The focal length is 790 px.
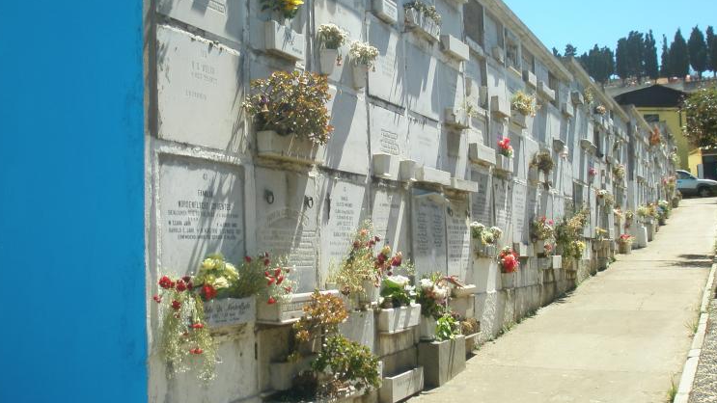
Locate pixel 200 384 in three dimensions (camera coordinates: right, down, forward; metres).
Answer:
(-1.13, 1.30, 5.60)

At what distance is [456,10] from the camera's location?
11566mm

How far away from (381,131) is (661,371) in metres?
4.15

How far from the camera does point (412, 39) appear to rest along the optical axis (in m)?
9.86

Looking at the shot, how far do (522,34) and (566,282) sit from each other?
489cm

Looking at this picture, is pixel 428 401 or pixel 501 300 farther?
pixel 501 300

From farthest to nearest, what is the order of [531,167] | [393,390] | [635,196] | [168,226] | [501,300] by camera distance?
[635,196] → [531,167] → [501,300] → [393,390] → [168,226]

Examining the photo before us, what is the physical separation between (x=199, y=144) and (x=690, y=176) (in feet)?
134

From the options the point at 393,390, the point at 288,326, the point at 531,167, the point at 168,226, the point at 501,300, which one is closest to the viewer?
the point at 168,226

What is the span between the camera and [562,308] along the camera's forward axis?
1365 cm

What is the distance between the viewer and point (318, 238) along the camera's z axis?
23.9 feet

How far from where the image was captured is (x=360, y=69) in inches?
322

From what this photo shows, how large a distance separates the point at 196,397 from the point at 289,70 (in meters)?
3.01

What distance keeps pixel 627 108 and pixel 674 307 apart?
16659 millimetres

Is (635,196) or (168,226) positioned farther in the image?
(635,196)

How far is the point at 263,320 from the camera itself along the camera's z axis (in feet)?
20.1

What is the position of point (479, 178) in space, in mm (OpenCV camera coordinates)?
(1817, -342, 11957)

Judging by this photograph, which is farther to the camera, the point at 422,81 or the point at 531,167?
the point at 531,167

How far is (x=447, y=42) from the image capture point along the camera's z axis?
1067 centimetres

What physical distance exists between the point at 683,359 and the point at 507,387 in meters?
2.30

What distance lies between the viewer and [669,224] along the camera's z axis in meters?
29.8

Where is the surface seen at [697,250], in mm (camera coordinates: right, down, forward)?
(9050, 1301, 21373)

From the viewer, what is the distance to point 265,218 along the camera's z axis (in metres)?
6.53
